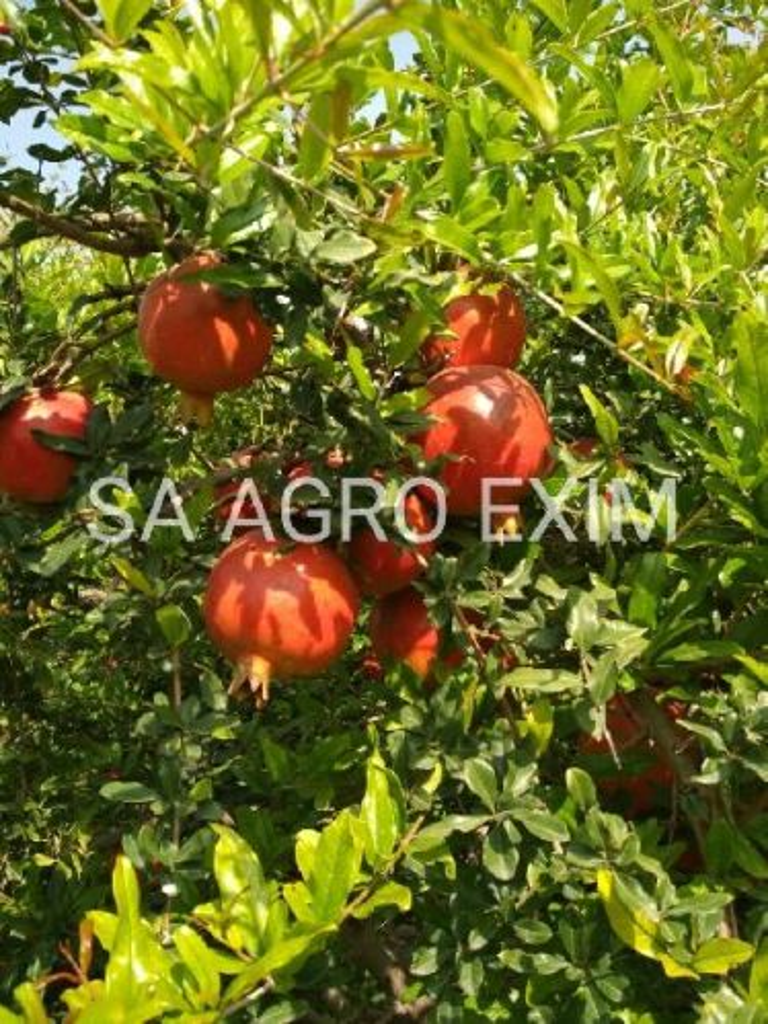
[INFO] farther object (the cluster of pomegranates seen at column 329, row 581 | the green leaf seen at column 136, row 955): The cluster of pomegranates
[INFO] distance camera to the surface at column 56, row 468: 107.5 centimeters
[INFO] point-to-point distance the ripe pomegranate seen at column 278, row 610–the green leaf seen at column 136, row 955: 21.6 centimeters
[INFO] the cluster of pomegranates seen at column 329, row 581 to the surface at column 56, row 468 dist: 21.5 centimeters
